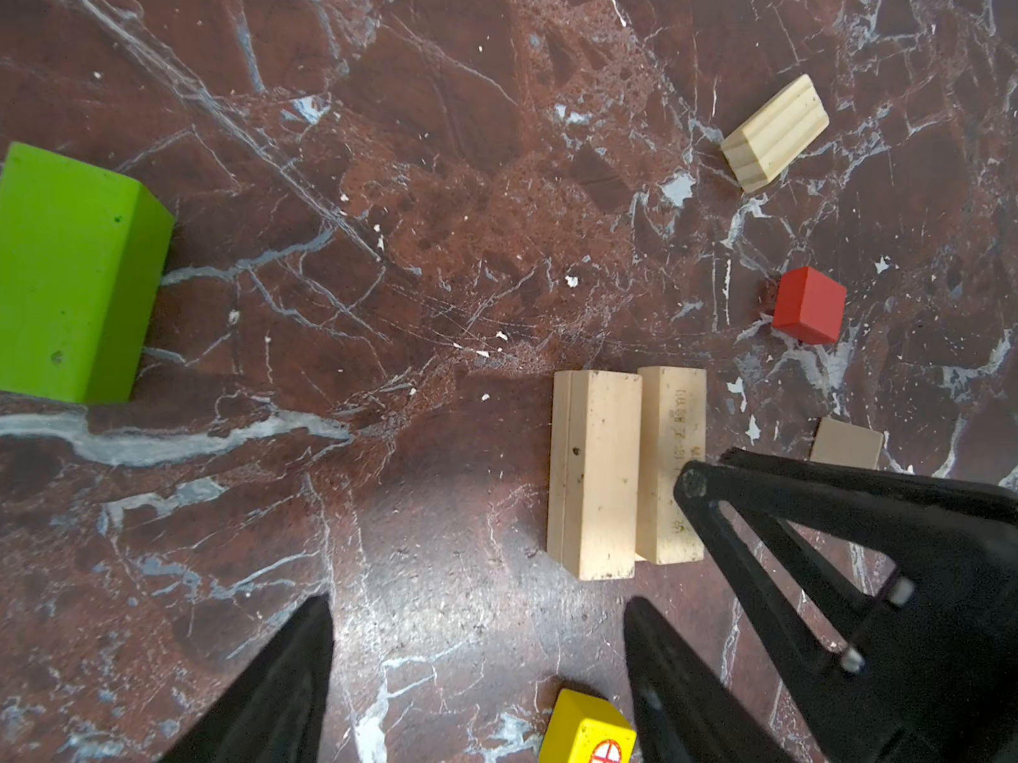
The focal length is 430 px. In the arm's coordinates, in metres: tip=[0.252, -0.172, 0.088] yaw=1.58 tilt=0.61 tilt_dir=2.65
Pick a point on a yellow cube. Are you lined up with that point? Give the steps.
Yellow cube: pixel (589, 735)
Where the gripper would land if lowered vertically: (412, 529)
Offset right in the image ≈ 0.068 m
Offset up in the image ≈ -0.078 m
Image right, in the arm's axes = (cos(yaw), sin(yaw)) = (cos(1.58), sin(1.58)) = (-0.009, 1.000)
Image up, in the arm's axes = (-sin(yaw), cos(yaw)) = (-1.000, -0.009)
Move = offset right × image right + offset up × image up = 0.068 × (-0.009, 1.000) + (-0.078) × (-1.000, -0.009) = (0.077, 0.069) m
Goal = tip + move = (0.252, -0.172) + (0.077, 0.069) = (0.329, -0.103) m
Length of the move = √(0.077² + 0.069²) = 0.103 m
Lined up (within 0.02 m)? 0.103 ≥ 0.02, so no
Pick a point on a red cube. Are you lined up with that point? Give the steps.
Red cube: pixel (810, 306)
Where the gripper would land if lowered vertically: (412, 529)
Offset right in the image ≈ 0.204 m
Offset up in the image ≈ 0.094 m
Image right, in the arm's axes = (cos(yaw), sin(yaw)) = (cos(1.58), sin(1.58)) = (-0.009, 1.000)
Image up, in the arm's axes = (-sin(yaw), cos(yaw)) = (-1.000, -0.009)
Move = offset right × image right + offset up × image up = 0.204 × (-0.009, 1.000) + 0.094 × (-1.000, -0.009) = (-0.096, 0.203) m
Goal = tip + move = (0.252, -0.172) + (-0.096, 0.203) = (0.156, 0.031) m
Length of the move = √((-0.096)² + 0.203²) = 0.225 m
Lined up (within 0.02 m)? 0.225 ≥ 0.02, so no
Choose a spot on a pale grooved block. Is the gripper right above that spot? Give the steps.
Pale grooved block: pixel (772, 138)
Where the gripper would land if lowered vertically: (412, 529)
Offset right in the image ≈ 0.179 m
Offset up in the image ≈ 0.173 m
Image right, in the arm's axes = (cos(yaw), sin(yaw)) = (cos(1.58), sin(1.58)) = (-0.009, 1.000)
Image up, in the arm's axes = (-sin(yaw), cos(yaw)) = (-1.000, -0.009)
Move = offset right × image right + offset up × image up = 0.179 × (-0.009, 1.000) + 0.173 × (-1.000, -0.009) = (-0.175, 0.177) m
Goal = tip + move = (0.252, -0.172) + (-0.175, 0.177) = (0.077, 0.005) m
Length of the move = √((-0.175)² + 0.177²) = 0.249 m
Lined up (within 0.02 m)? 0.249 ≥ 0.02, so no
